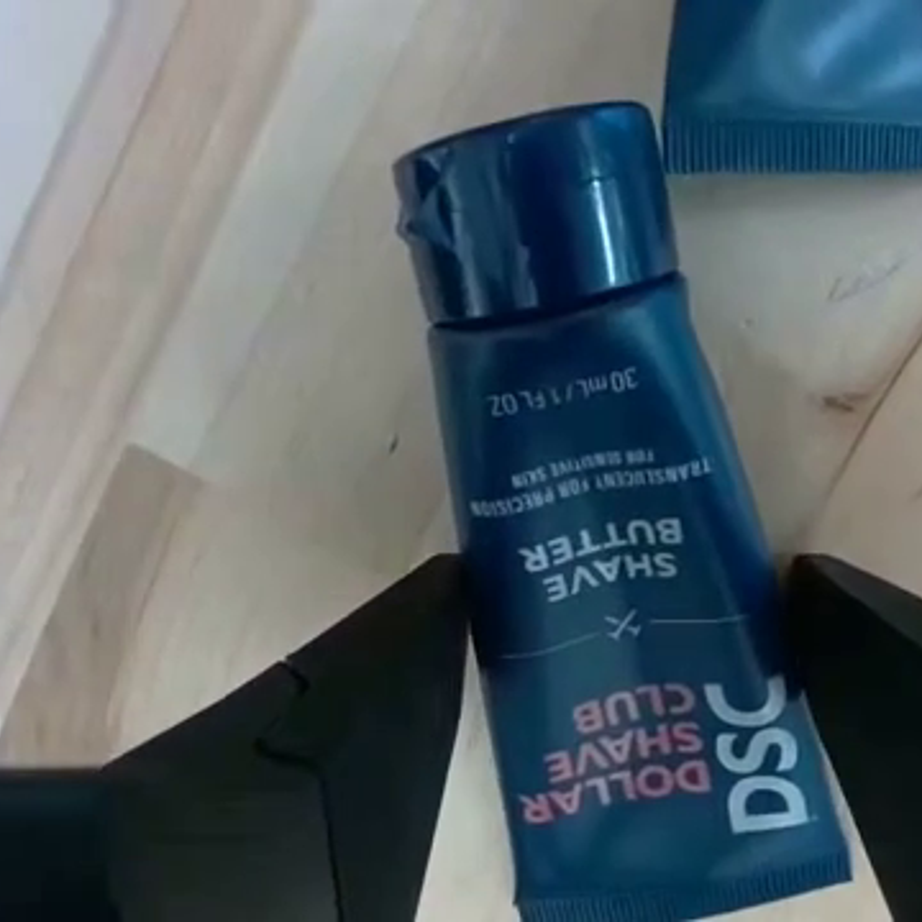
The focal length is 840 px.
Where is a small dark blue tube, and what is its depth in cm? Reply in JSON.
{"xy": [672, 820], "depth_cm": 8.8}
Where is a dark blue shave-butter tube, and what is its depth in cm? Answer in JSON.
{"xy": [815, 85], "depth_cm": 8.8}
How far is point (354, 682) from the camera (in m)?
0.071
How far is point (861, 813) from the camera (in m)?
0.095
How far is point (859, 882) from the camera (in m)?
0.107
